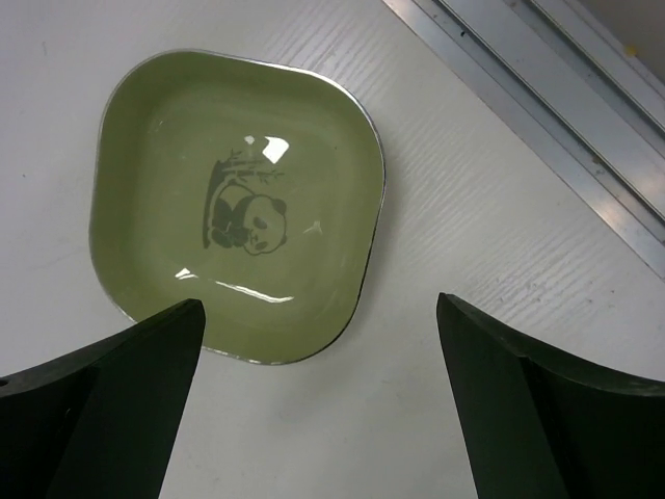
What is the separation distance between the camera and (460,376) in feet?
0.40

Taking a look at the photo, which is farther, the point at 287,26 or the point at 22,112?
the point at 22,112

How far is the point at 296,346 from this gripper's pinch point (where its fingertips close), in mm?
72

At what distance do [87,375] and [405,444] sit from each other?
207mm

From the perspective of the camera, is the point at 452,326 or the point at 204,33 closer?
the point at 452,326

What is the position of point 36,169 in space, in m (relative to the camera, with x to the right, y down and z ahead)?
(-0.181, -0.050, 0.247)

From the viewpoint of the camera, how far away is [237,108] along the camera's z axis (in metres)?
0.21

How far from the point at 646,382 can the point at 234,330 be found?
7.58 inches

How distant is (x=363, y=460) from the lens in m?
0.25

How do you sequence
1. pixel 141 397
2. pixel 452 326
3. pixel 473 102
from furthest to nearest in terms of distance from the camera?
pixel 473 102, pixel 452 326, pixel 141 397

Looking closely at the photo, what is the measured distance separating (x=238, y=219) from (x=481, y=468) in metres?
0.17

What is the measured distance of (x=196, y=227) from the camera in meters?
0.23

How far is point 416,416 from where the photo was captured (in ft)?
0.79

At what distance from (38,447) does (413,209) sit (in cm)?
18.6

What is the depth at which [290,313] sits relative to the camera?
0.23m

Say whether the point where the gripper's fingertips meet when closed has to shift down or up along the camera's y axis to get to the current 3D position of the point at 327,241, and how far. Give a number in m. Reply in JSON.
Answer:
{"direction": "up", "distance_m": 0.025}

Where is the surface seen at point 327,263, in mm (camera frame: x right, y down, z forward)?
(-4, 6, 225)

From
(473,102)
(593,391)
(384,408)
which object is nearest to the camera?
(593,391)

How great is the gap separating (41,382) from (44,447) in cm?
1.3

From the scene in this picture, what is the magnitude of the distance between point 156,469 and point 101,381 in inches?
1.57

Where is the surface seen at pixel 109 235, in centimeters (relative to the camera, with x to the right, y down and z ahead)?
(-12.0, -0.9, 21.8)

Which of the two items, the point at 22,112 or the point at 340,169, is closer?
the point at 340,169

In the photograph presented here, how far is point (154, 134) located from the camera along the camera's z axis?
21.9cm

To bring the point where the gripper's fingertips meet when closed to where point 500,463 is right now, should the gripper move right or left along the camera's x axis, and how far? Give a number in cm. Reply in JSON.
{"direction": "right", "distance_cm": 4.4}

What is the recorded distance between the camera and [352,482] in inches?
9.96

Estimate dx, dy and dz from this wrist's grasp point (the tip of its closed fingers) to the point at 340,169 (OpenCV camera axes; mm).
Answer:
(8, -62, 64)

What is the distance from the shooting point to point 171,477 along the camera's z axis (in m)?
0.27
